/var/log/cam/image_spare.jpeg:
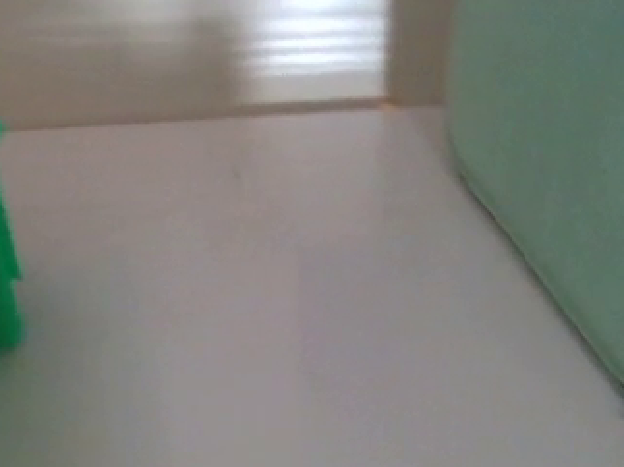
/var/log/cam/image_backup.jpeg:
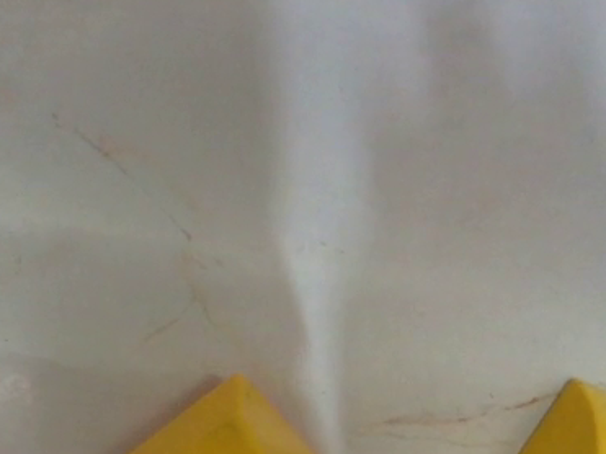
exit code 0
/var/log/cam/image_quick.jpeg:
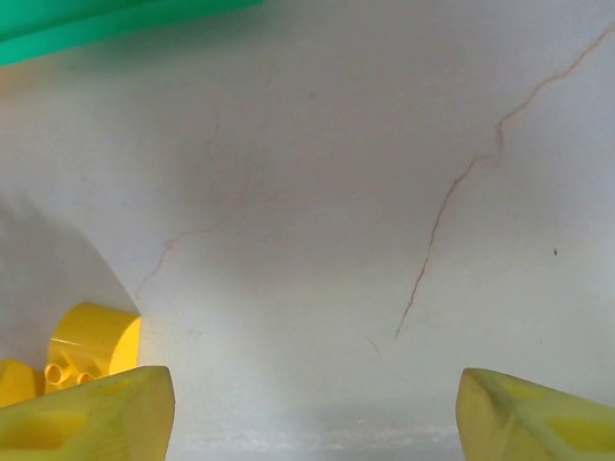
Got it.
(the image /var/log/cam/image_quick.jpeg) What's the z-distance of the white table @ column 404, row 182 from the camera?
Approx. 17 cm.

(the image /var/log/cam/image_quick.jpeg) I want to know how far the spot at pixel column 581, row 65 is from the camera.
Approx. 15 cm.

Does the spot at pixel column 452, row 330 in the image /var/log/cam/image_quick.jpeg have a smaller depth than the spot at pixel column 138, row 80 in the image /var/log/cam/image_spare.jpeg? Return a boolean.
True

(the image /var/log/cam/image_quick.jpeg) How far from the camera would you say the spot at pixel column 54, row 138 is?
Approx. 21 cm.

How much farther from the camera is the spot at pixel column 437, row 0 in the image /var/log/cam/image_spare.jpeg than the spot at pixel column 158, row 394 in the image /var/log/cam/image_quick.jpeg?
40 cm.

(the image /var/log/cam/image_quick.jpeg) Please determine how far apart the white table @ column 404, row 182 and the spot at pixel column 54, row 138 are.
Approx. 16 cm.

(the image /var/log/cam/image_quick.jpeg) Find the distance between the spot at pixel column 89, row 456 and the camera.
Approx. 6 cm.

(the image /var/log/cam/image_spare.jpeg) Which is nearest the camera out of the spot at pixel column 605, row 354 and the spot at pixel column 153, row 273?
The spot at pixel column 605, row 354.

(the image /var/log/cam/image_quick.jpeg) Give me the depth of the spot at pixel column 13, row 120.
Approx. 21 cm.

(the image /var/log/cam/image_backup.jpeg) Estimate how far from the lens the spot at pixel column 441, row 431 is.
Approx. 11 cm.

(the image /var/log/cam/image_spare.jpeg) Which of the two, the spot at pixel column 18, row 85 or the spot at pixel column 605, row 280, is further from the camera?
The spot at pixel column 18, row 85.

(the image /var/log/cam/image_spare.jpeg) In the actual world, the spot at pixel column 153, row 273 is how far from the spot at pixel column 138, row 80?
Approx. 20 cm.

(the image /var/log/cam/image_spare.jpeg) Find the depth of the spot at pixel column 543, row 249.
Approx. 32 cm.

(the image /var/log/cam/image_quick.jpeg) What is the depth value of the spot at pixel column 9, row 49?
Approx. 17 cm.

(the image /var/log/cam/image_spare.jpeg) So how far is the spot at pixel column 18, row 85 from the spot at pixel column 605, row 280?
Approx. 37 cm.

